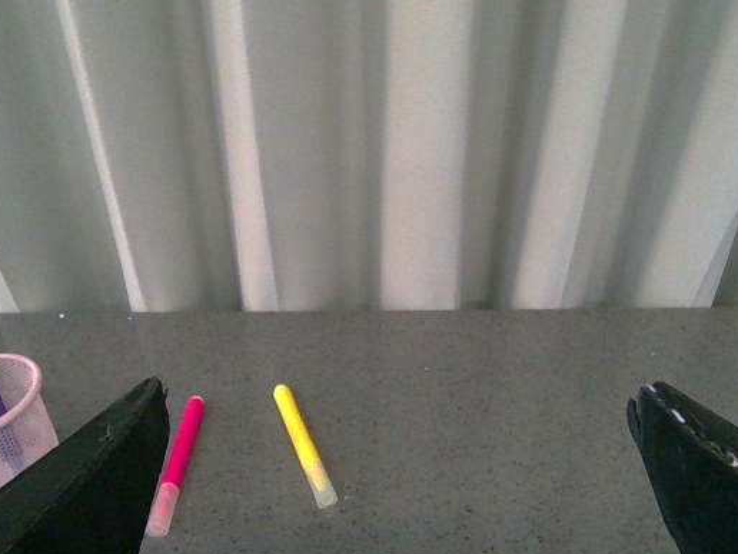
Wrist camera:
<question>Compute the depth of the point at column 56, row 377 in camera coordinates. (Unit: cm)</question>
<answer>55.1</answer>
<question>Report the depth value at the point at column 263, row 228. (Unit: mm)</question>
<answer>605</answer>
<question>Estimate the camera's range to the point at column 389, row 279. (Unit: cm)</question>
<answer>66.4</answer>
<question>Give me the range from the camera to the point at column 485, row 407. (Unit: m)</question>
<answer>0.518</answer>
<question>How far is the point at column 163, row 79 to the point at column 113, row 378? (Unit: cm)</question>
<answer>30.0</answer>
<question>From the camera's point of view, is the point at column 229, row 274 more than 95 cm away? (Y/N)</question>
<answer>N</answer>
